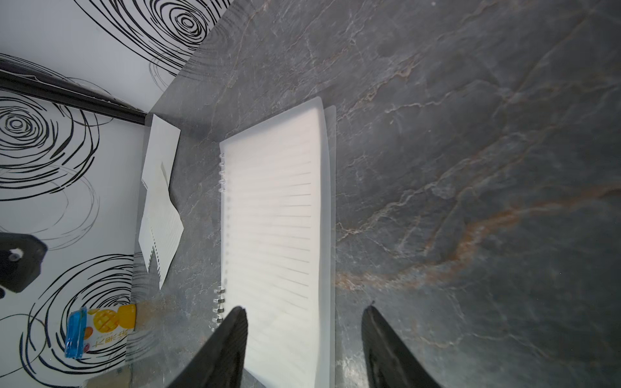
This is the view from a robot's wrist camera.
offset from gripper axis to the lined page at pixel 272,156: 3 cm to the left / 2 cm up.
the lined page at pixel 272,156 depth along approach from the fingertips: 14 cm.
